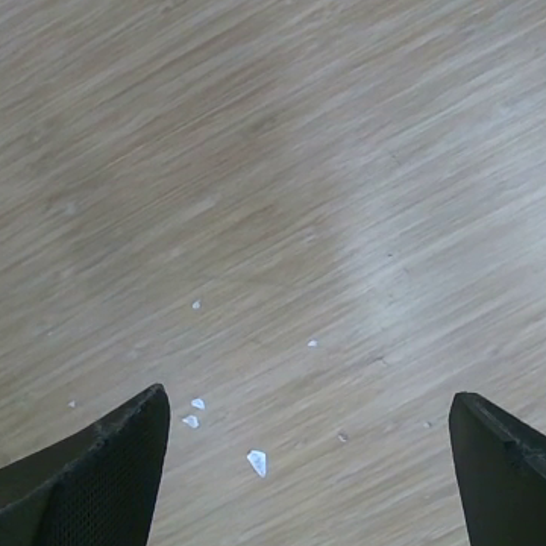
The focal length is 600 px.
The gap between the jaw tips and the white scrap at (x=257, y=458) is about 176 millimeters.
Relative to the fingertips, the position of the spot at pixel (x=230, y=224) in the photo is higher.
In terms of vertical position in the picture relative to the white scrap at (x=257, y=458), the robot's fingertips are further up.
